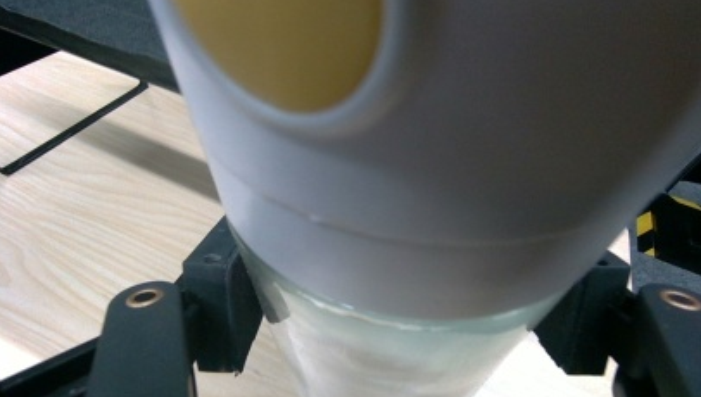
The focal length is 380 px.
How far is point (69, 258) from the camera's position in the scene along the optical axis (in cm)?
35.1

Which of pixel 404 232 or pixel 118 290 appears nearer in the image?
pixel 404 232

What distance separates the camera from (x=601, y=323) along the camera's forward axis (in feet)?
0.25

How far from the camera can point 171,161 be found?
0.43 m

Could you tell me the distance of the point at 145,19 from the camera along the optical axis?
0.19 m

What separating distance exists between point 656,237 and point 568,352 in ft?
4.90

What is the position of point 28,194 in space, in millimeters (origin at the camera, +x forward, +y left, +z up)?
(389, 335, 5)

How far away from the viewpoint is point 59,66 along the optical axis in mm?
536

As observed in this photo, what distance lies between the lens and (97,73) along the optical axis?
0.53 m

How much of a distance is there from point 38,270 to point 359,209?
416 millimetres

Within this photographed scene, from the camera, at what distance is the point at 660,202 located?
51.49 inches

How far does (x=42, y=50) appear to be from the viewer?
56.6 centimetres

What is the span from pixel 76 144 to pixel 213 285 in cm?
47.9

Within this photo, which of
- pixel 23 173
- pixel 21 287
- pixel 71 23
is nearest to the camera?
pixel 71 23

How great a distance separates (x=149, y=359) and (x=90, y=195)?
42.0 cm

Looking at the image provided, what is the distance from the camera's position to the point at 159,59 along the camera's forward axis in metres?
0.17

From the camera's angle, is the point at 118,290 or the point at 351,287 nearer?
the point at 351,287

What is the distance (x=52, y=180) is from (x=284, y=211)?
0.47 m

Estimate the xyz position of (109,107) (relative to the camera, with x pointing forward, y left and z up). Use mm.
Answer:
(482, 311, 117)

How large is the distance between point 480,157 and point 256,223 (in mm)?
36

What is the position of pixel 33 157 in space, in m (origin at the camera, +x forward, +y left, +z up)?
(0.417, 0.354, 0.045)

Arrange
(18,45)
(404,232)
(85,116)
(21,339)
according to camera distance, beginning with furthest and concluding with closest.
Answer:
1. (18,45)
2. (85,116)
3. (21,339)
4. (404,232)
